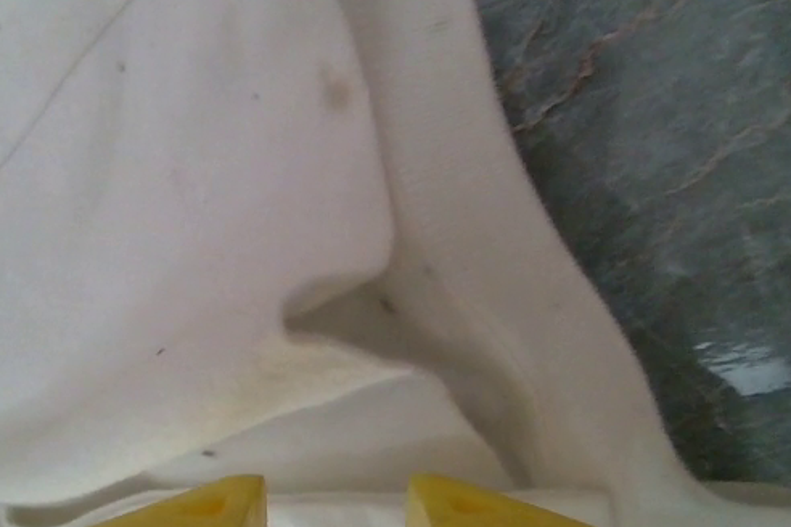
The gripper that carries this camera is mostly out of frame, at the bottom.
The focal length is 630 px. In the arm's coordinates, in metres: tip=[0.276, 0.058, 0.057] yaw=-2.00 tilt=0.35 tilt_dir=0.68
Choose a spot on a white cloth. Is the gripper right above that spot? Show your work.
White cloth: at (111, 114)
Going straight down, the gripper lands at: (387, 401)
Gap right in the image ~ -0.059 m
Gap up in the image ~ 0.053 m
Image right, in the arm's axes = (cos(yaw), sin(yaw)) = (cos(-2.00), sin(-2.00)) = (-0.416, -0.909)
Image up, in the arm's axes = (-sin(yaw), cos(yaw)) = (0.909, -0.416)
Move = gap right * image right + gap up * image up = -0.059 * (-0.416, -0.909) + 0.053 * (0.909, -0.416) = (0.073, 0.032) m
New position = tip + move = (0.276, 0.058) + (0.073, 0.032) = (0.349, 0.090) m
Length of the move = sqrt(0.073**2 + 0.032**2) = 0.080 m
Lined up (within 0.02 m)? 0.080 >= 0.02, so no
